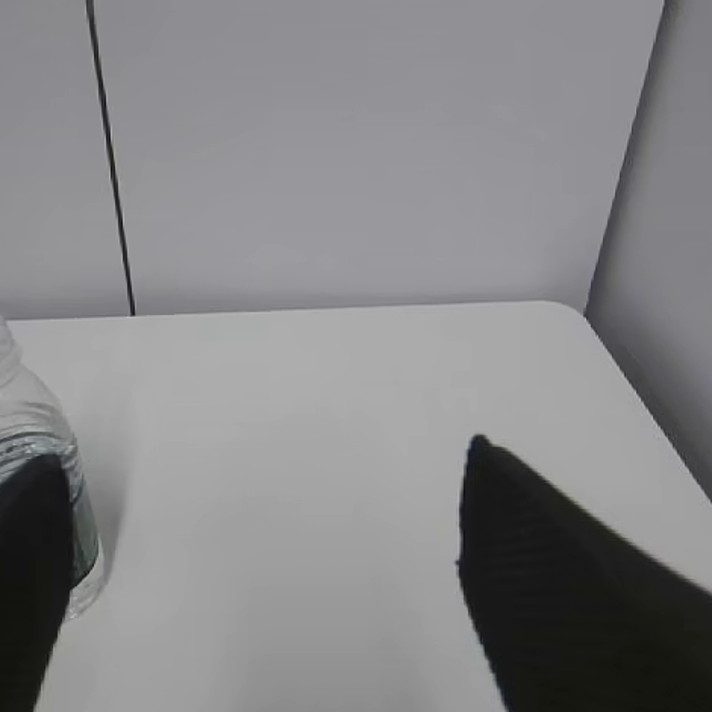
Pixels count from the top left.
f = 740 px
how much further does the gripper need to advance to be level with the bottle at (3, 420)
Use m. 0.194 m in the pointing direction.
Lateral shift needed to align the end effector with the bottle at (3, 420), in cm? My estimate is 11.5 cm to the left.
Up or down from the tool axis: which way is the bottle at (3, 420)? The gripper should go down.
